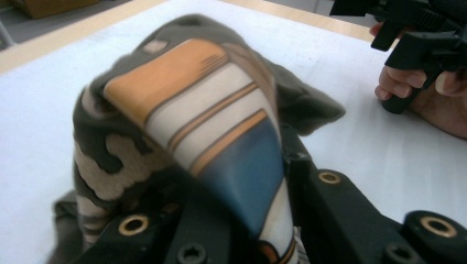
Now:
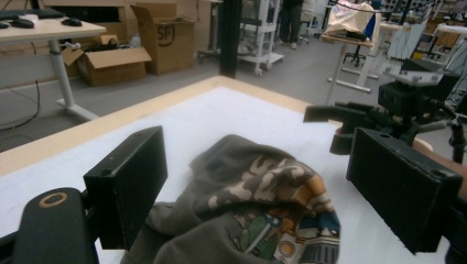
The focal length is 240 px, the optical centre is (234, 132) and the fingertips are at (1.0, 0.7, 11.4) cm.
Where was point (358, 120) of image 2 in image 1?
[413, 14]
